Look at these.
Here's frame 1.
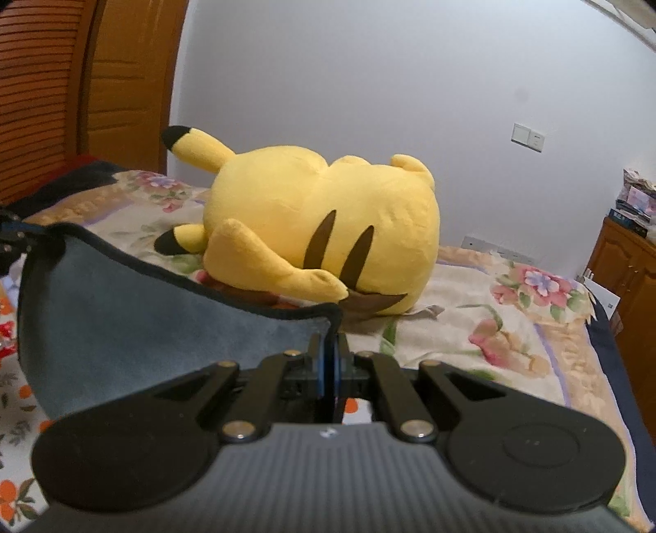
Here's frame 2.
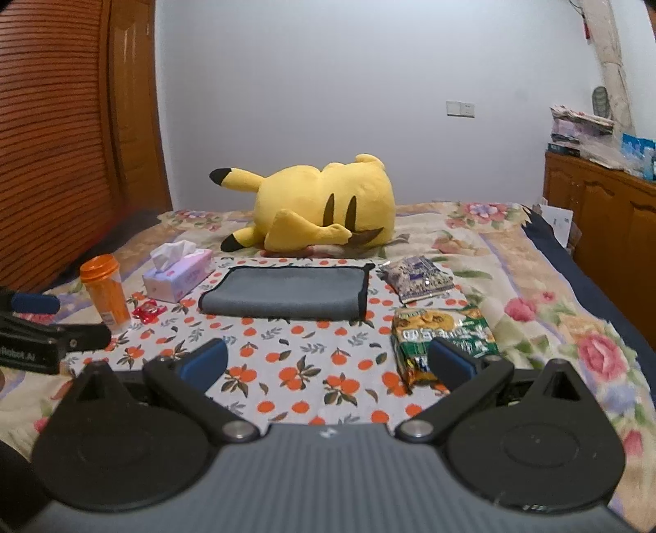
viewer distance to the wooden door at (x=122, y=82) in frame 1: 108 centimeters.
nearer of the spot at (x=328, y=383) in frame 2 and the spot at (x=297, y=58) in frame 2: The spot at (x=328, y=383) in frame 2.
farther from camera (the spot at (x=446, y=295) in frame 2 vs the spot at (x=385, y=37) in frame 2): The spot at (x=385, y=37) in frame 2.
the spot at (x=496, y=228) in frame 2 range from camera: 89 centimeters.
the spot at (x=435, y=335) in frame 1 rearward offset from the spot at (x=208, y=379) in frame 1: 37 centimeters.
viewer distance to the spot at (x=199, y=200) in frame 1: 77 centimeters.
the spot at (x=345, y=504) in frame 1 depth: 4 centimeters.
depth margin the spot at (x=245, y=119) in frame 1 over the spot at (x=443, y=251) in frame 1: 77 centimeters.
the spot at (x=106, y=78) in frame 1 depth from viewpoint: 97 centimeters.
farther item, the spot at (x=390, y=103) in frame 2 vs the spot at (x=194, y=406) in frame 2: The spot at (x=390, y=103) in frame 2.
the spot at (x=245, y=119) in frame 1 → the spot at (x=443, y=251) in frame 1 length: 132 centimeters.
